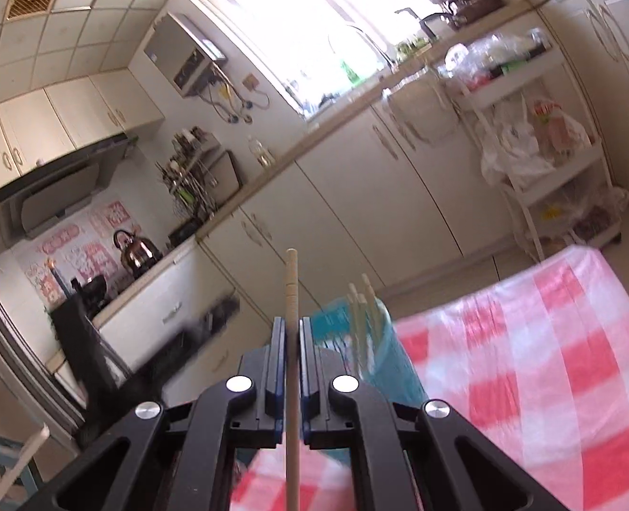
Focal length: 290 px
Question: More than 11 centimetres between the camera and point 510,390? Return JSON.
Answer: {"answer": true}

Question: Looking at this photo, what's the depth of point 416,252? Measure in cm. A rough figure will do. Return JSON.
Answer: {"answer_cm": 113}

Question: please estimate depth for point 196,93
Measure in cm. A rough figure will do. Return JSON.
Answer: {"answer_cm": 155}

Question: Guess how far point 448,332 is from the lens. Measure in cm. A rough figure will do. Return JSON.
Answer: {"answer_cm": 35}

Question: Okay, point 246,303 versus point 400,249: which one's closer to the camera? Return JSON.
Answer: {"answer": "point 400,249"}

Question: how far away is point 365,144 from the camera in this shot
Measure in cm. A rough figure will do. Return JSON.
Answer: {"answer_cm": 97}

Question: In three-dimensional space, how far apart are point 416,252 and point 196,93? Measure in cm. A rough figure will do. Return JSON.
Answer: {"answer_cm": 159}

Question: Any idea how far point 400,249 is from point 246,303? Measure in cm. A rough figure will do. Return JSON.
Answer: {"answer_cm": 91}

